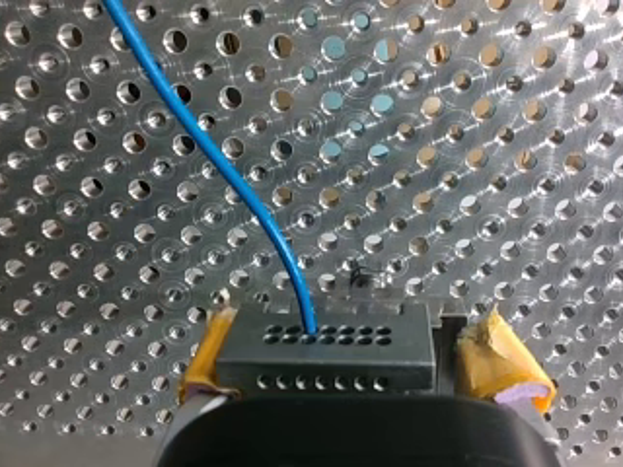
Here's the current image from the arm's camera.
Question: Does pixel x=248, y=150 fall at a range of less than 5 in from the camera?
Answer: No

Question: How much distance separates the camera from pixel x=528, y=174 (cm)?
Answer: 24 cm

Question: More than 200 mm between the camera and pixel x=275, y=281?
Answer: Yes

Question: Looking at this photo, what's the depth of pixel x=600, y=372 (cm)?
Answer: 27 cm

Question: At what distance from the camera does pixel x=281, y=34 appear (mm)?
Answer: 227 mm

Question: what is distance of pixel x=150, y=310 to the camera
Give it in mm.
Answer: 279 mm

